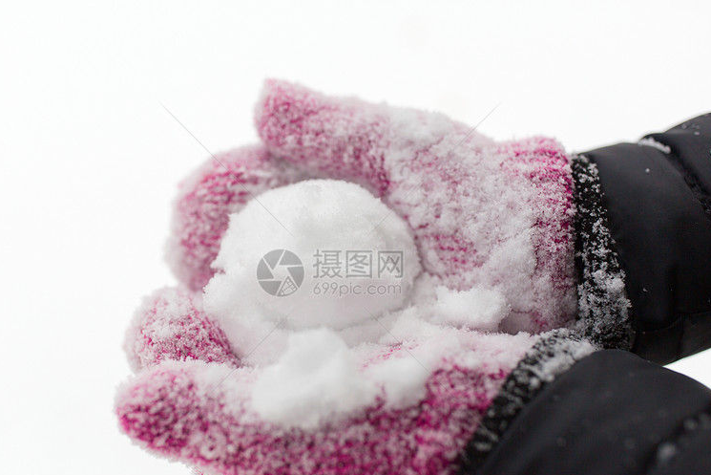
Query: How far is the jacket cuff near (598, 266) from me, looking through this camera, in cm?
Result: 27.7 centimeters
